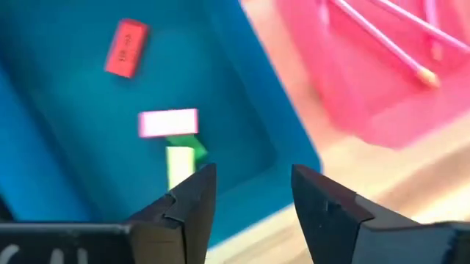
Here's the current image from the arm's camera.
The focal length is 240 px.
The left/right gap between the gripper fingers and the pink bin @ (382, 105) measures 13.3 centimetres to the right.
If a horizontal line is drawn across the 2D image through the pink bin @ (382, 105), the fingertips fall below it.
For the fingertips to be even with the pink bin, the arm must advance 13.2 centimetres.
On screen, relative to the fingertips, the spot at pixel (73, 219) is lower.
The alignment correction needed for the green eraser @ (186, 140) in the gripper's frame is 5.4 centimetres to the left and 2.1 centimetres down.
